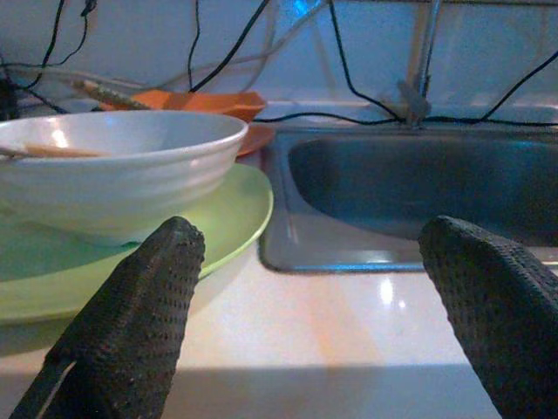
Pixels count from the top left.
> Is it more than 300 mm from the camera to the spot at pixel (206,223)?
no
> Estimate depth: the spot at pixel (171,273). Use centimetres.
The camera is 7.9 cm from the spot at pixel (171,273).
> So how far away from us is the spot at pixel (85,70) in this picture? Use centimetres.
Its depth is about 56.2 cm.
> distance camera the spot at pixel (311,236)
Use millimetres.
That's 246 mm.
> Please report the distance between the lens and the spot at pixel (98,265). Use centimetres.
About 19.3 cm.
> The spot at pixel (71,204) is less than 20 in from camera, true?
yes
